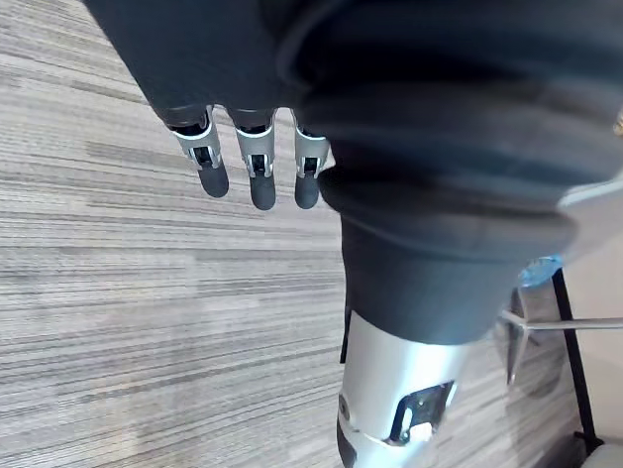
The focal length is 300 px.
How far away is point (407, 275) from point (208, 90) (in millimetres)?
69

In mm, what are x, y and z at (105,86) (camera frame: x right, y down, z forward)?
(-336, -240, 507)

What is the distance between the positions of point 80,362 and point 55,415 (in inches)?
2.71

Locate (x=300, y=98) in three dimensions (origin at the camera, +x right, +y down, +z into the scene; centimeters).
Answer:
(-0.2, -3.1, 7.0)

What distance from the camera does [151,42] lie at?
67mm

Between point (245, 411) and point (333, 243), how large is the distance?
390 mm

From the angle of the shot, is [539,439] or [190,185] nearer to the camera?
[190,185]

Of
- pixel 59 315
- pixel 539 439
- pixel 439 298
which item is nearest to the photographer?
pixel 439 298

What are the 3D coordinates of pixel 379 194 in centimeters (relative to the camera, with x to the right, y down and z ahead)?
(1.4, -0.8, 5.9)

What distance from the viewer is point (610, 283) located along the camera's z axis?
1.302 meters

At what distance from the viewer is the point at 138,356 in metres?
0.457

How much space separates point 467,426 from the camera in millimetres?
865

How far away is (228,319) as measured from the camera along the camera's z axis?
54.1cm

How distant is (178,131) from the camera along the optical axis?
12.4 cm

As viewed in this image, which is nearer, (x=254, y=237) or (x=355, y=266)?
(x=355, y=266)

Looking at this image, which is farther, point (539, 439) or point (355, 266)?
point (539, 439)

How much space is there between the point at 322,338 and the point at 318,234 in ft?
0.764

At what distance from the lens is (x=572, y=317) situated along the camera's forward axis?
1418 mm

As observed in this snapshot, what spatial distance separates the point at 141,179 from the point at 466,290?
557 millimetres

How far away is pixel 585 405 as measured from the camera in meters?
1.364

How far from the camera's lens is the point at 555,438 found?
1.171 m

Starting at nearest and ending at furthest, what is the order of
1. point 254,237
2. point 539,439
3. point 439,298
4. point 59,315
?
point 439,298 → point 59,315 → point 254,237 → point 539,439

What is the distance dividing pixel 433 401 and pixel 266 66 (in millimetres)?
92
